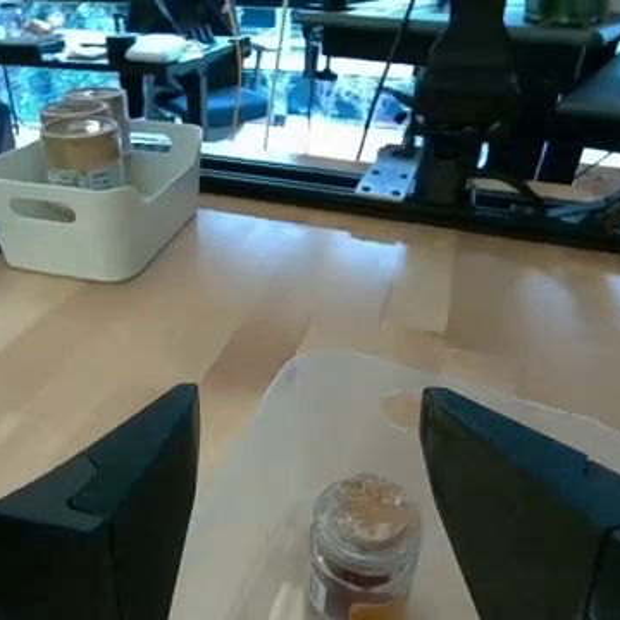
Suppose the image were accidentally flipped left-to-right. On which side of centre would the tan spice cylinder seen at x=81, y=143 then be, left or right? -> Right
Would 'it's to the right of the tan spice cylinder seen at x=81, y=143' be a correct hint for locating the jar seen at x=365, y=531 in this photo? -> Yes
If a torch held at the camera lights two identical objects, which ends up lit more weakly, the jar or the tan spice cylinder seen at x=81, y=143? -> The tan spice cylinder
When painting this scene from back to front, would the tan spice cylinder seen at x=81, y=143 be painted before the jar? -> Yes
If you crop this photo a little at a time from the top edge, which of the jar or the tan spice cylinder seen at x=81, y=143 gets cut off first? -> The tan spice cylinder
